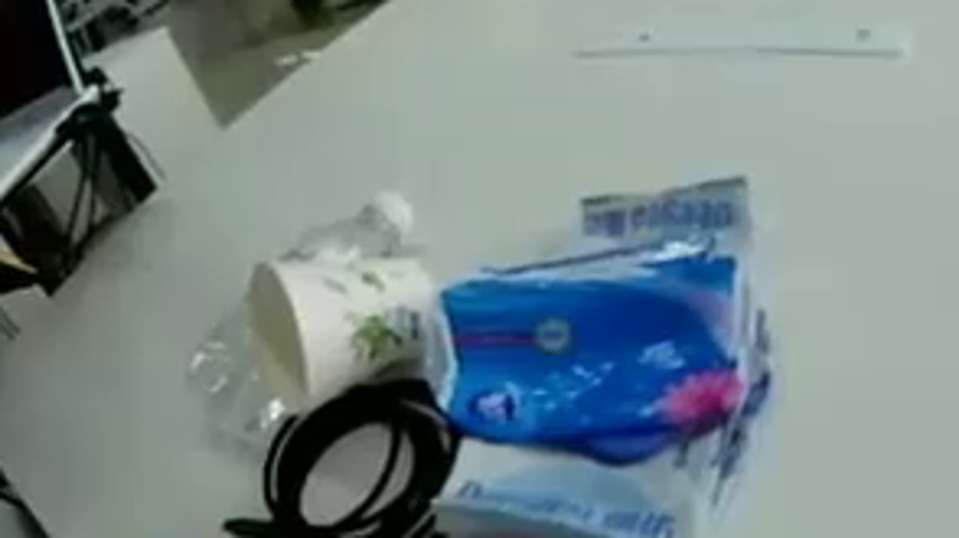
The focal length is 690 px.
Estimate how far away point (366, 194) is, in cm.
52.9
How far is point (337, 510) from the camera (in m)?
0.304
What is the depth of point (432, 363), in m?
0.306
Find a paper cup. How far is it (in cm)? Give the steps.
Pixel: (331, 321)
Edges: (342, 262), (342, 389)
Size in pixels = 389 − 262 = 127 px
Physical size ≈ 6.0 cm
Depth = focal length × physical size / size in pixels = 690 × 6.0 / 127 = 32.6 cm
